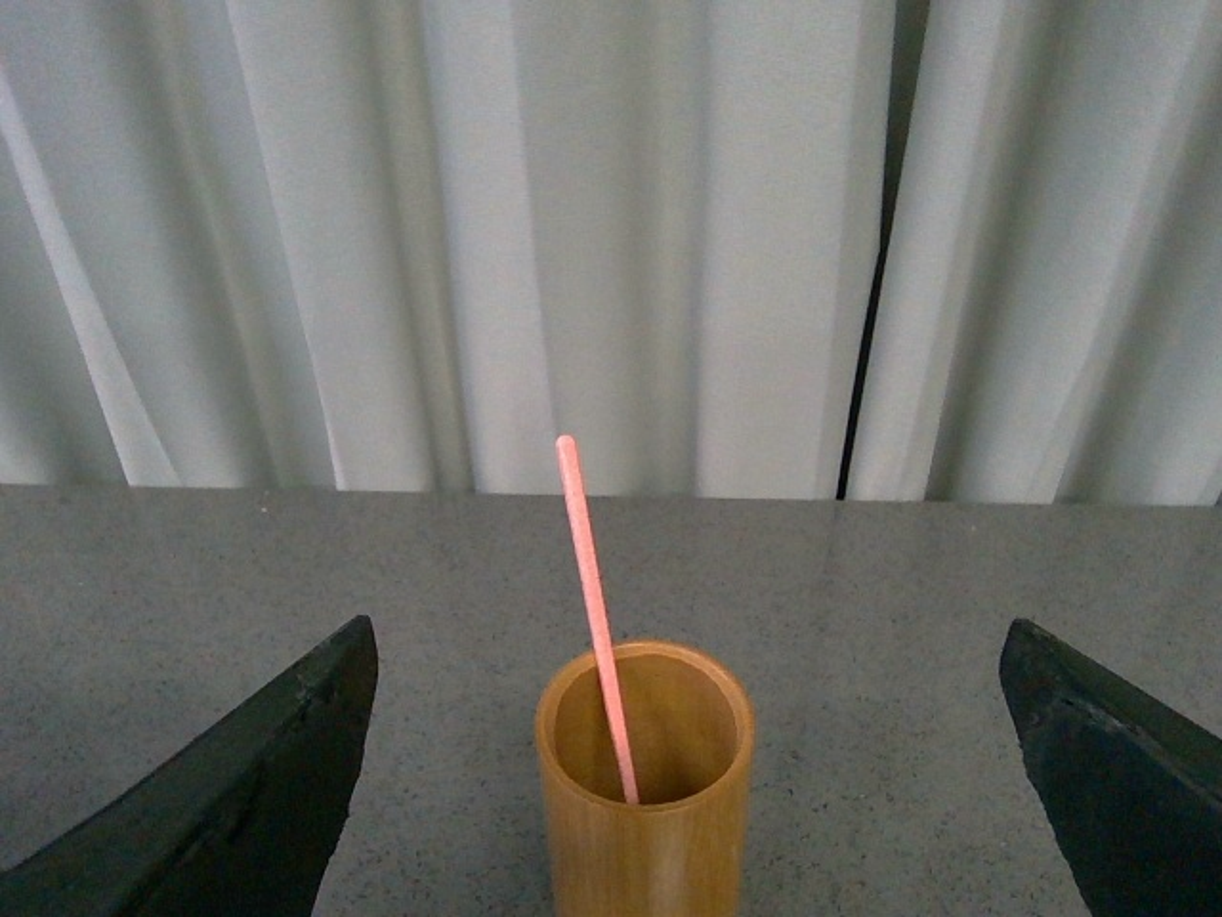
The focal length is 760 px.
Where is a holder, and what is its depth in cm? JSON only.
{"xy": [642, 851], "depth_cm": 25.8}
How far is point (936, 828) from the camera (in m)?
0.384
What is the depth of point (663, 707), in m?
0.328
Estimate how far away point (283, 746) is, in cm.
7.6
